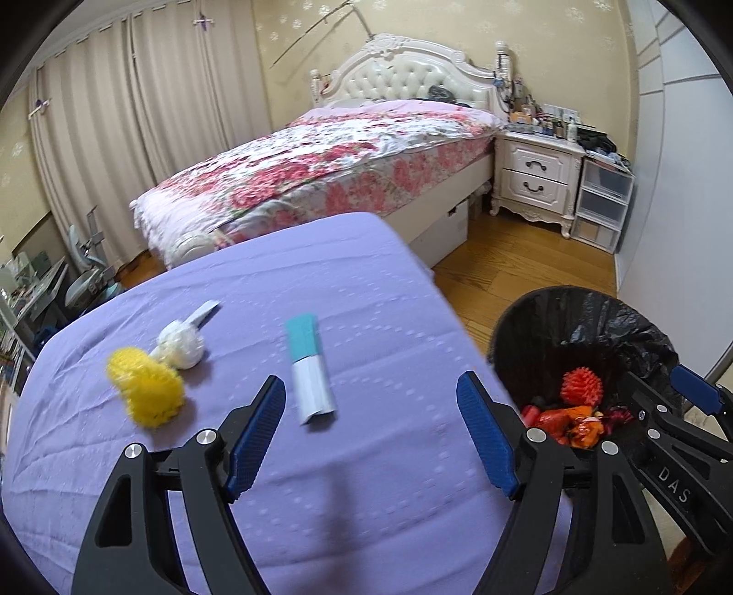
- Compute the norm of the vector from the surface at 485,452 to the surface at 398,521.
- about 6.5cm
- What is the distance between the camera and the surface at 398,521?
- about 10.7cm
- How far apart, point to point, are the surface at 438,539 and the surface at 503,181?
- about 174.3cm
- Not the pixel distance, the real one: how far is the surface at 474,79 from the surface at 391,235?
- about 193.0cm
